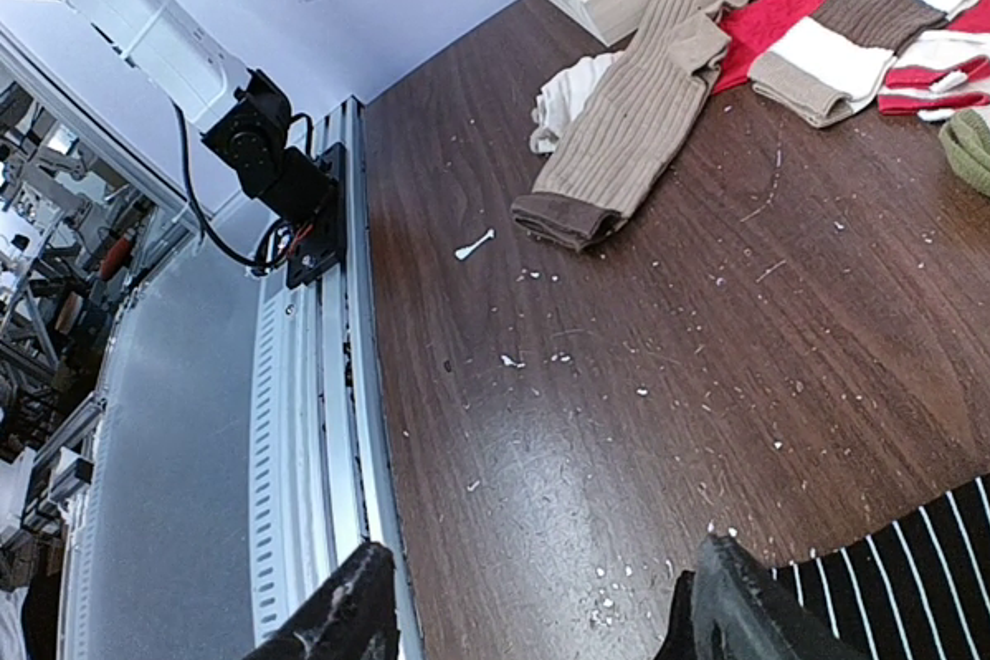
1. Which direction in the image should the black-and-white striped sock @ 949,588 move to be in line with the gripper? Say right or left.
left
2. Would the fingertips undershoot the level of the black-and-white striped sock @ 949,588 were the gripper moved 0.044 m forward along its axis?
No
